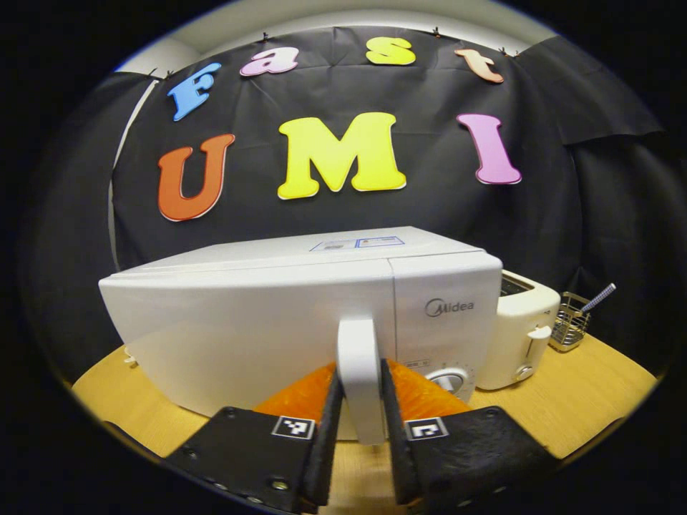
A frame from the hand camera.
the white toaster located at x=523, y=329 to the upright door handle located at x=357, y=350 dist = 22.7 cm.
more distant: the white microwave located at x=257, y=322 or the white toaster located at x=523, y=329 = The white toaster.
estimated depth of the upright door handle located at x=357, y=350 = 11.5 cm.
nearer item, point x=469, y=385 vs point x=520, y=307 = Point x=469, y=385.
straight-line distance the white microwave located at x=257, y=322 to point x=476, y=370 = 17.7 cm.
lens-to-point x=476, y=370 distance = 14.6 cm.
